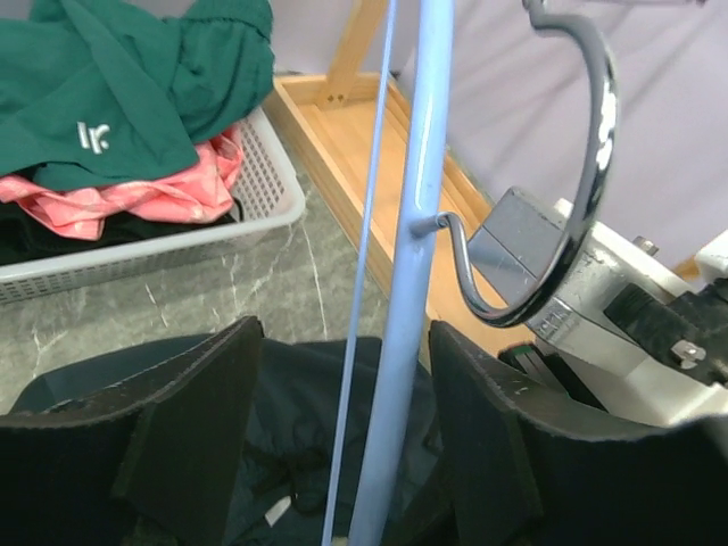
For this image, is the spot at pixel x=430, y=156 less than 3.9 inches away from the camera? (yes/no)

No

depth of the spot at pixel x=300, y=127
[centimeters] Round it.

65

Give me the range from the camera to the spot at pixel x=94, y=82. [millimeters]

437

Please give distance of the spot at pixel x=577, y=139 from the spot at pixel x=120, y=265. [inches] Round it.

27

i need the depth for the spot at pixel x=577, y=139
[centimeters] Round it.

72

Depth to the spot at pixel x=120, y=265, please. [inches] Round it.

17

